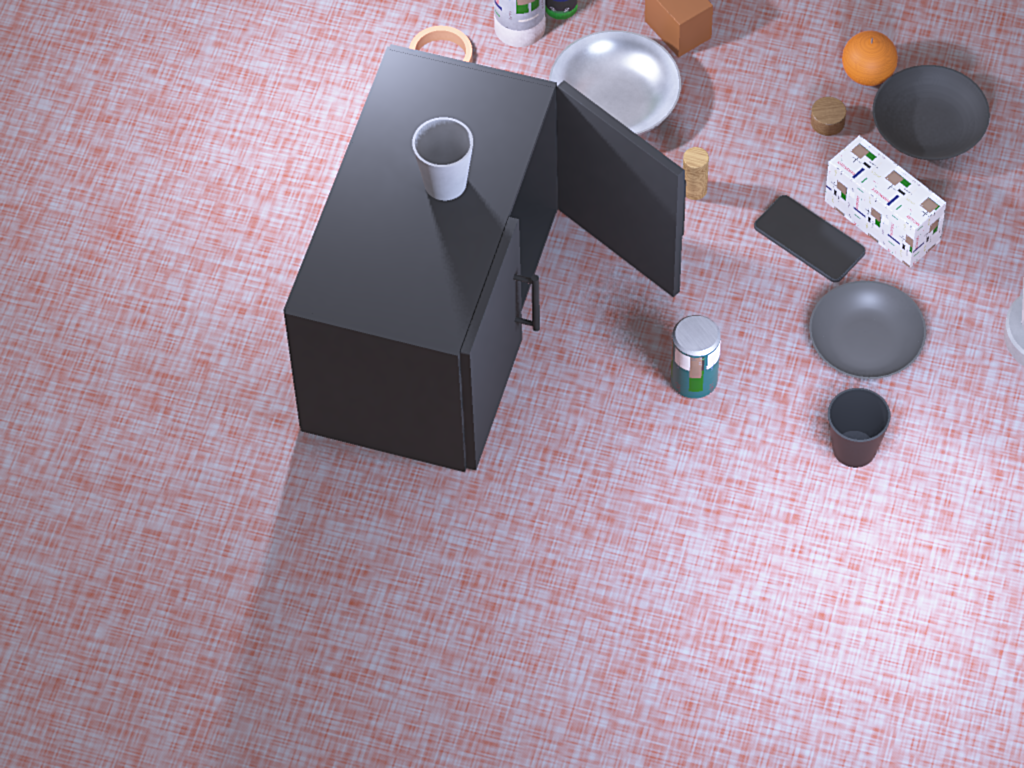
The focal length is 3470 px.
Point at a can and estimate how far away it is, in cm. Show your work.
Pixel: (695, 356)
Edge pixels: (672, 355), (718, 357)
Span in pixels = √((718 - 672)² + (357 - 355)²) = 46 px
Real span ≈ 6.3 cm
Distance = focal length · real span / span in pixels = 3470 · 6.3 / 46 = 475.2 cm
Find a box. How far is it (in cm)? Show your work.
Pixel: (680, 22)
Edge pixels: (651, 29), (711, 29)
Span in pixels = 711 - 651 = 60 px
Real span ≈ 9.1 cm
Distance = focal length · real span / span in pixels = 3470 · 9.1 / 60 = 526.3 cm
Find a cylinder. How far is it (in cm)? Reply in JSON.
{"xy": [696, 172], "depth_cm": 494.3}
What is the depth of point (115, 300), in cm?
493.2
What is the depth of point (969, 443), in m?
4.78
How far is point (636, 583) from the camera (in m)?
4.68
